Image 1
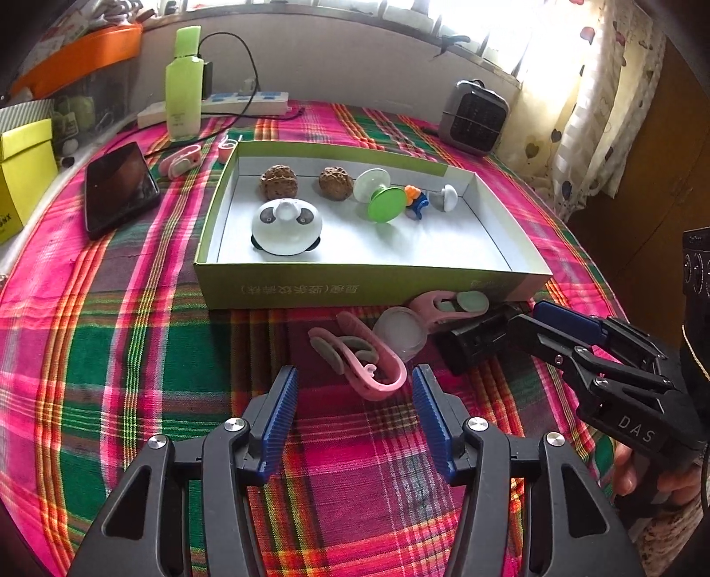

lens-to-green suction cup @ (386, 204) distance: 19.4 centimetres.
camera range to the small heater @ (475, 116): 35.4 centimetres.
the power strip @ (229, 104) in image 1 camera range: 29.5 centimetres.
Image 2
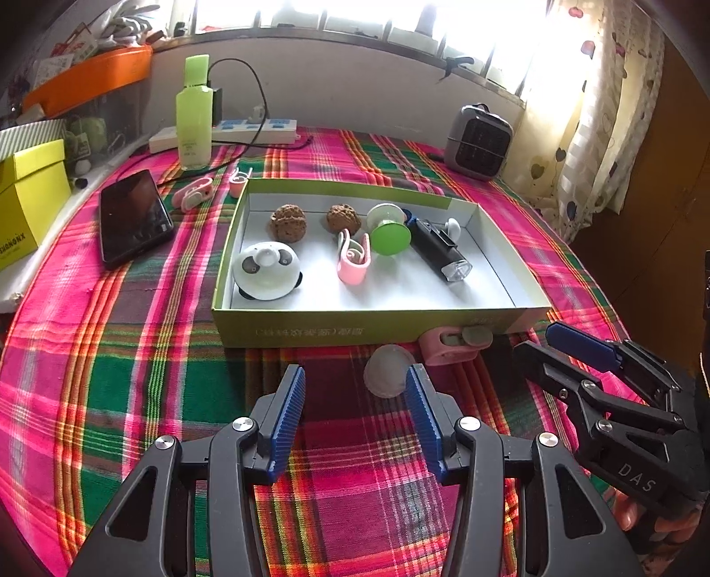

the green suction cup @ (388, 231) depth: 20.6 centimetres.
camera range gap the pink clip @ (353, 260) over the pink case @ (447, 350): 4.6 centimetres.
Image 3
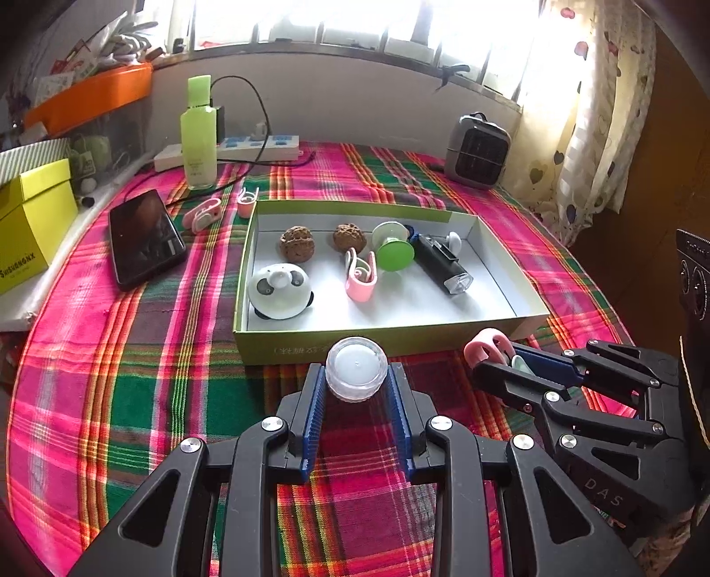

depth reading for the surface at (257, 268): 21.4 centimetres.
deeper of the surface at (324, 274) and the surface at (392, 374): The surface at (324, 274).
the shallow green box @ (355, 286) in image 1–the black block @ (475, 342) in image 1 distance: 7.2 centimetres.
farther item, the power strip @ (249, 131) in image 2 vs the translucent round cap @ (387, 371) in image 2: The power strip.
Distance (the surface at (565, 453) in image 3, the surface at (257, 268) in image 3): 23.2 centimetres.
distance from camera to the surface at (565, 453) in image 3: 6.8 centimetres.
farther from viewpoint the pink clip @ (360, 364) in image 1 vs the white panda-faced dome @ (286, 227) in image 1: The white panda-faced dome.
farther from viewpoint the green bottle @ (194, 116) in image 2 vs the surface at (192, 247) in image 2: The green bottle @ (194, 116) in image 2.
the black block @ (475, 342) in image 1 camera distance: 13.7 centimetres.
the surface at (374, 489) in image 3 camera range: 12.4 centimetres.
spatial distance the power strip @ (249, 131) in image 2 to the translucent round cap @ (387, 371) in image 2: 39.3 centimetres.
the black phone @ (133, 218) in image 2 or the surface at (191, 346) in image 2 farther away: The black phone @ (133, 218) in image 2.
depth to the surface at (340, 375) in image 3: 11.2 centimetres.
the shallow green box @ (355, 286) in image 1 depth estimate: 14.0 centimetres.
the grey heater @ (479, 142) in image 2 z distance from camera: 38.1 centimetres.
